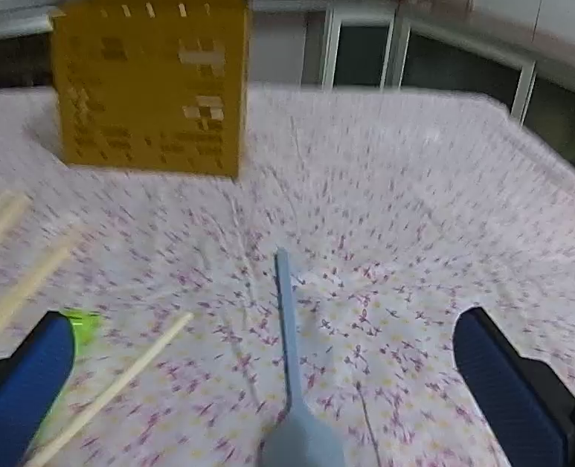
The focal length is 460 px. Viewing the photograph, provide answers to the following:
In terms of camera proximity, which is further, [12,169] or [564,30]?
[564,30]

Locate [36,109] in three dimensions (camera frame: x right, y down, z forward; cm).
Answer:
(-27.6, -13.0, 43.5)

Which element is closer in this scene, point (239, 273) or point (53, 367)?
point (53, 367)

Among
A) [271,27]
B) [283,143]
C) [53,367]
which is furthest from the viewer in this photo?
[271,27]

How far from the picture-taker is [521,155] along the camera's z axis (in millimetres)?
442

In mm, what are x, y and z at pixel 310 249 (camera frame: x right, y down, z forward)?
(15, 10, 296)

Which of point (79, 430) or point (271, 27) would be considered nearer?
point (79, 430)

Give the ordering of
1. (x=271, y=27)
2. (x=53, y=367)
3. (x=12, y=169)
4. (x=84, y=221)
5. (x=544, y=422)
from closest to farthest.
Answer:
(x=544, y=422) < (x=53, y=367) < (x=84, y=221) < (x=12, y=169) < (x=271, y=27)

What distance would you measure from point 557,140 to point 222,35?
1236 mm

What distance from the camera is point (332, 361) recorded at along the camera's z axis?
224 mm

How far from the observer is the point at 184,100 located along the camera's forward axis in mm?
324

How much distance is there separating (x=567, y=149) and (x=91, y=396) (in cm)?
137.5

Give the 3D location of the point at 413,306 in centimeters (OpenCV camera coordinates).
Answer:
(7.3, 4.4, 25.9)

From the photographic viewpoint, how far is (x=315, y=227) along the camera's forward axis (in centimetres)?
31.7

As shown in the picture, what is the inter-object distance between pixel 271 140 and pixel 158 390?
0.276 metres

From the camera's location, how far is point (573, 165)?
3.811ft

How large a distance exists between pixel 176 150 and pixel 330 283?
0.166 metres

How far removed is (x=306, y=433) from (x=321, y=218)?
0.568ft

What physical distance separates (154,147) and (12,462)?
11.90 inches

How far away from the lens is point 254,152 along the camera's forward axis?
1.311ft

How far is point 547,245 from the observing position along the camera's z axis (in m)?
0.317

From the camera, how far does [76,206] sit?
306mm

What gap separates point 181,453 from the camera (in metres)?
0.175
